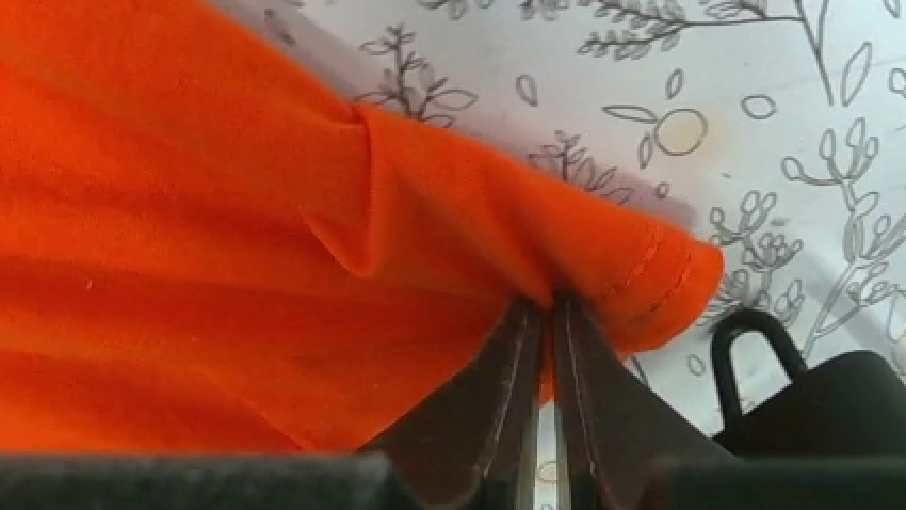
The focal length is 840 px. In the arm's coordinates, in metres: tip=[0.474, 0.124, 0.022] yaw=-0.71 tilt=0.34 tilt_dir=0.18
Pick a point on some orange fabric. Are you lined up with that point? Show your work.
Orange fabric: at (150, 244)
Where the gripper would land: (539, 289)
Gap right in the image: about -0.060 m
Gap up in the image: about 0.026 m
Image right, in the arm's axes = (cos(yaw), sin(yaw)) = (cos(-0.71), sin(-0.71)) = (0.758, -0.652)
Image up, in the arm's axes = (-sin(yaw), cos(yaw)) = (0.652, 0.758)
Move = gap right * image right + gap up * image up = -0.060 * (0.758, -0.652) + 0.026 * (0.652, 0.758) = (-0.029, 0.059) m
Goal = tip + move = (0.474, 0.124) + (-0.029, 0.059) = (0.445, 0.183) m
Length of the move = sqrt((-0.029)^2 + 0.059^2) = 0.066 m
Lined up (within 0.02 m)? 0.066 >= 0.02, so no
